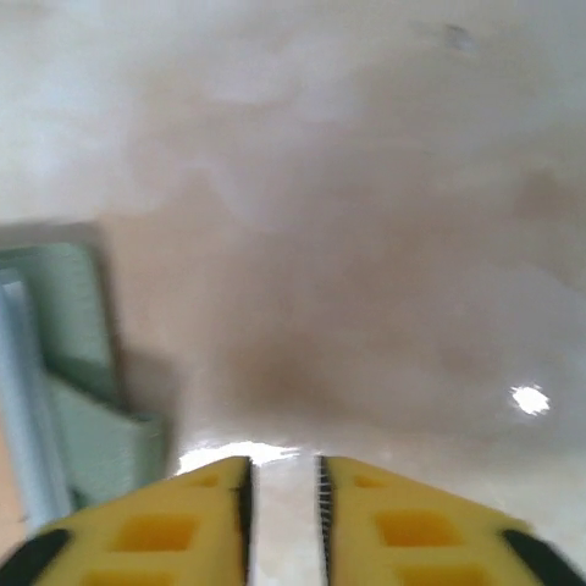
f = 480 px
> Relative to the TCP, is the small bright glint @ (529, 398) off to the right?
yes
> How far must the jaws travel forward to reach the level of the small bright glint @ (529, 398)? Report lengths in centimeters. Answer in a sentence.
The approach-axis offset between the TCP and the small bright glint @ (529, 398) is 1.3 cm.
